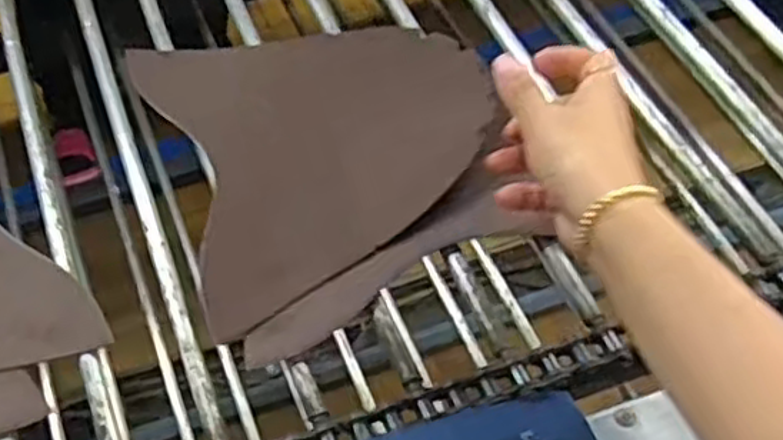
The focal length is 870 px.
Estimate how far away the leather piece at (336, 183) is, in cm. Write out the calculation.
Edges: (209, 212), (503, 115)
Real span ≈ 21.0 cm
Apparent span = √((503 − 209)² + (212 − 115)²) = 310 px
Depth = focal length × real span ÷ apparent span = 870 × 21.0 ÷ 310 = 58.9 cm
